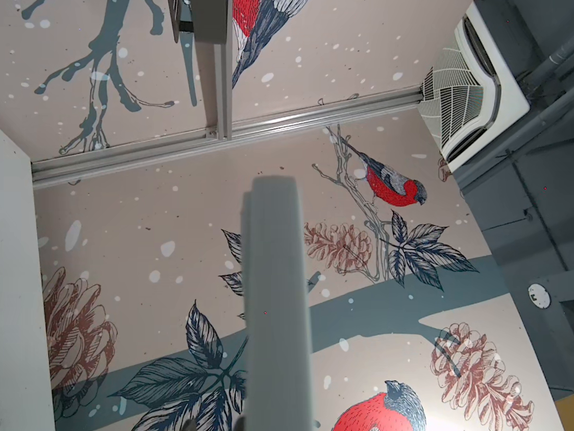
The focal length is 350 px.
(1) From the camera's point of view, is pixel (x=9, y=11) or pixel (x=286, y=394) farther away? Answer in a sentence.
Solution: Pixel (x=9, y=11) lies farther out.
(2) From the camera's point of view, is pixel (x=383, y=180) or pixel (x=441, y=1) farther away? Answer in a sentence.
Solution: Pixel (x=383, y=180) lies farther out.
(3) From the camera's point of view, is pixel (x=428, y=359) or pixel (x=78, y=28) farther away? Answer in a sentence.
Solution: Pixel (x=428, y=359) lies farther out.
(4) What's the as-the-crow-flies distance from pixel (x=428, y=359) to pixel (x=264, y=58)? Roughly is fine. Answer in a sentence.
Solution: The distance is about 662 millimeters.
(5) What's the distance to pixel (x=264, y=58) from the camera position? Roughly is fine. Tell me briefly.
Solution: Around 703 millimeters.
